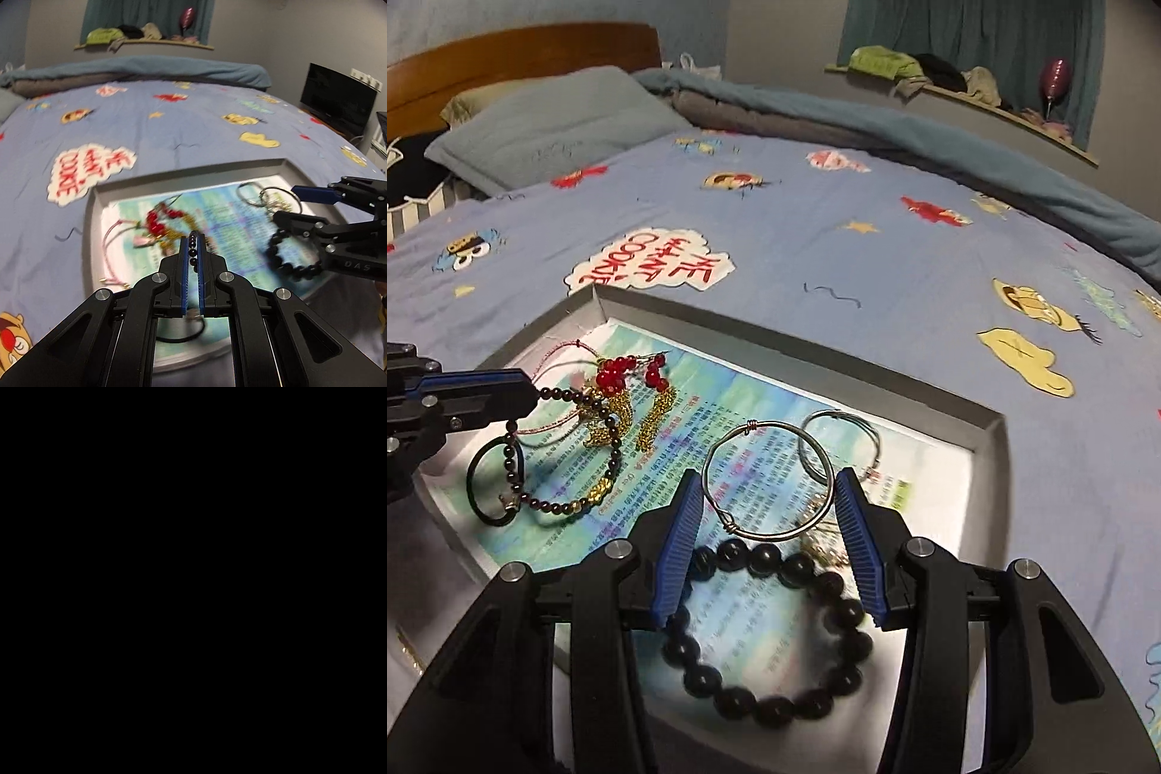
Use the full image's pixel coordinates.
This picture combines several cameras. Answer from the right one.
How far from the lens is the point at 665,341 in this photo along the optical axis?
0.800 feet

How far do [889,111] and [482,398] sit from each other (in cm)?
110.3

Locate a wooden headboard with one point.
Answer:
(473, 66)

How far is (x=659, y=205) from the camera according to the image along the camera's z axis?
44.4 cm

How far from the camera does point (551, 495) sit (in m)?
0.16

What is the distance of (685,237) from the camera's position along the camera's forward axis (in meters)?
0.37

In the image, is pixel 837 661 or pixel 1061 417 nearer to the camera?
pixel 837 661

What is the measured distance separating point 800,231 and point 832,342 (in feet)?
0.68

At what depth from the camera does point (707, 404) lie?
20.9 centimetres

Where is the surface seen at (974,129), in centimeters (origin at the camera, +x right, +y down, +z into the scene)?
(109.4, -139.2, 138.7)

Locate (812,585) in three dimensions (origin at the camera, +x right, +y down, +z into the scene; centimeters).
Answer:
(1.7, 8.3, 13.6)

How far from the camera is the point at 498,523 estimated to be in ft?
0.46

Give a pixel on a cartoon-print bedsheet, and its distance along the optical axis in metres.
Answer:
[890, 250], 0.388 metres

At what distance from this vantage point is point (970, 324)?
290 millimetres

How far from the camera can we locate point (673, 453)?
7.32 inches

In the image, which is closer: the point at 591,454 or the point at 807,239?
the point at 591,454

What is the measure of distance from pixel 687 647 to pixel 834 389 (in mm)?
154

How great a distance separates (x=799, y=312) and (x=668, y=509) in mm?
215

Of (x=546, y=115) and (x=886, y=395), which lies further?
(x=546, y=115)
